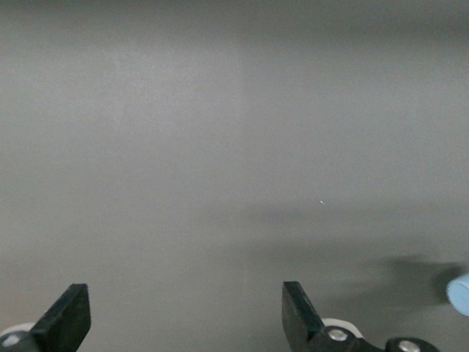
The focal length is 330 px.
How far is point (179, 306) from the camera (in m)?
0.61
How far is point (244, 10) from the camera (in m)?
0.54
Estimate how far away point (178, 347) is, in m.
0.62
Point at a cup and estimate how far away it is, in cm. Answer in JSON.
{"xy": [465, 293], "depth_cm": 50.6}
